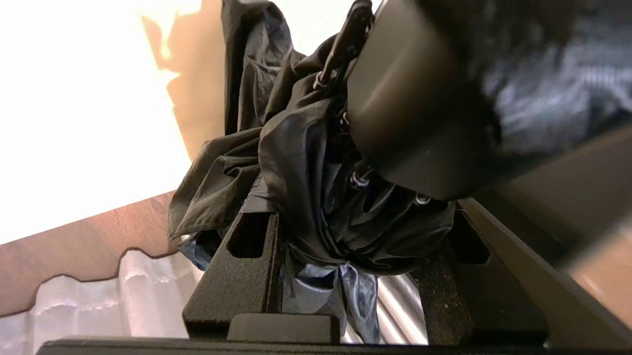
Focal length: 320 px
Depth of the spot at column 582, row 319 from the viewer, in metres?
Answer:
0.364
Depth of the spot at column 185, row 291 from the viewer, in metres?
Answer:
0.842
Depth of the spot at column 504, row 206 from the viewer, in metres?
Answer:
0.473
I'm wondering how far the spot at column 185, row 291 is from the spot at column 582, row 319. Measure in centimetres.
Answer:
82.3
